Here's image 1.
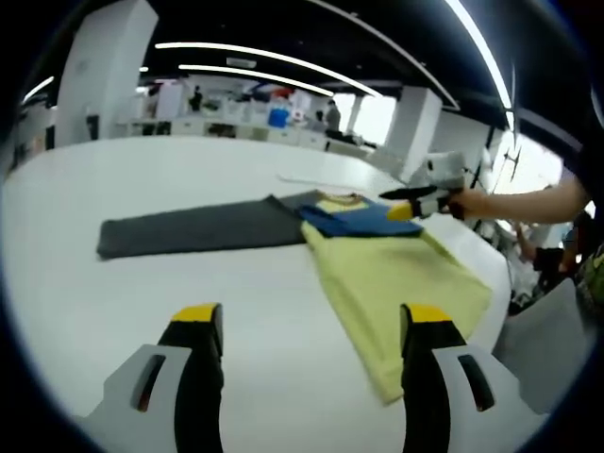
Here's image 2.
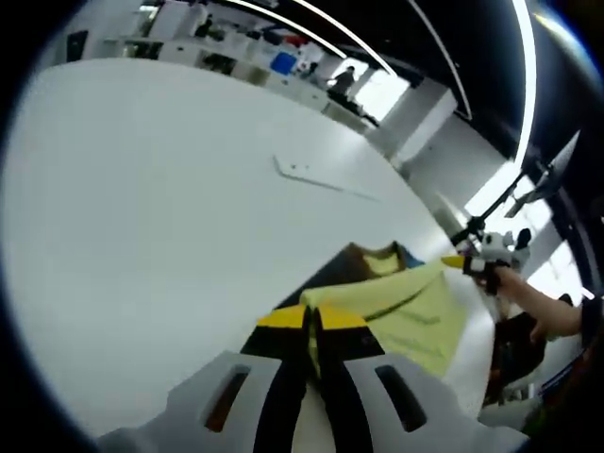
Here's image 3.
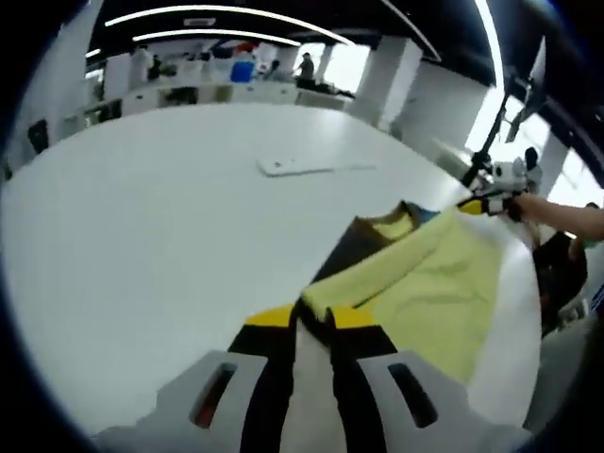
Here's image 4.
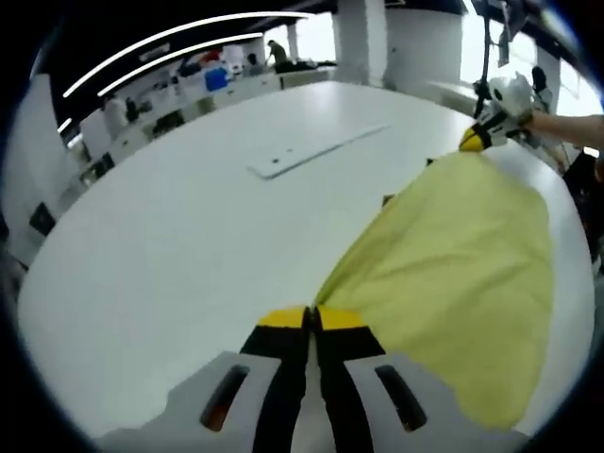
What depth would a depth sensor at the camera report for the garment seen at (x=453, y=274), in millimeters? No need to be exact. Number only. 127
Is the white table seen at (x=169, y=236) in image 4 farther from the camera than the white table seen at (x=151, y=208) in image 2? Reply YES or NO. YES
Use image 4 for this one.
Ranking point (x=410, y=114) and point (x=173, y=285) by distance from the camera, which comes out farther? point (x=410, y=114)
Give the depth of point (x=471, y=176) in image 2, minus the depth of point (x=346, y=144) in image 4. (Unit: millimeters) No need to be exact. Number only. 3053
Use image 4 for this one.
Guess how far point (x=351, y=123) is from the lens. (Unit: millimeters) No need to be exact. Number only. 376
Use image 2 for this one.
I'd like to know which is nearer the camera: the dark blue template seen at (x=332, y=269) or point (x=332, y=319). point (x=332, y=319)
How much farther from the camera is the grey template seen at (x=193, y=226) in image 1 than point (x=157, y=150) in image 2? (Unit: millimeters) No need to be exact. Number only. 80
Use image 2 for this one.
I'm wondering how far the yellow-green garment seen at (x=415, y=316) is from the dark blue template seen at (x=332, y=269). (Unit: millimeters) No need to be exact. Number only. 130
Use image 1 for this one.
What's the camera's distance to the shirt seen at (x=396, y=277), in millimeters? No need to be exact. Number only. 273
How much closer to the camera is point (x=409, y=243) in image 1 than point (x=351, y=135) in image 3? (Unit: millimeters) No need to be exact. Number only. 254
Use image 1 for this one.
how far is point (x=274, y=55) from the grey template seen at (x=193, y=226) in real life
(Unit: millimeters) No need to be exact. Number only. 5360
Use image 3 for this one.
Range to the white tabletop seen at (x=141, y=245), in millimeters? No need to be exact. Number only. 149
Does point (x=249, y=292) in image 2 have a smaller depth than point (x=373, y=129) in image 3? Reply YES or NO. YES
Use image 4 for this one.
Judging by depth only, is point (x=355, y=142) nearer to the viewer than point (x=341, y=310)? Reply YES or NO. NO
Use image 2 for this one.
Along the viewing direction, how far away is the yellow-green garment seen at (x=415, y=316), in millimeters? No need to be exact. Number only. 208
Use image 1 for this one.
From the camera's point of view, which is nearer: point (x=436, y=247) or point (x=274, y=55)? point (x=436, y=247)
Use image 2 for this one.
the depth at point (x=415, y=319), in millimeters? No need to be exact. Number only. 206
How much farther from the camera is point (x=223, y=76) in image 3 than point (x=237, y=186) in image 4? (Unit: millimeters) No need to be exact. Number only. 1309
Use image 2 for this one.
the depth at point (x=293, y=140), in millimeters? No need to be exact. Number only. 418
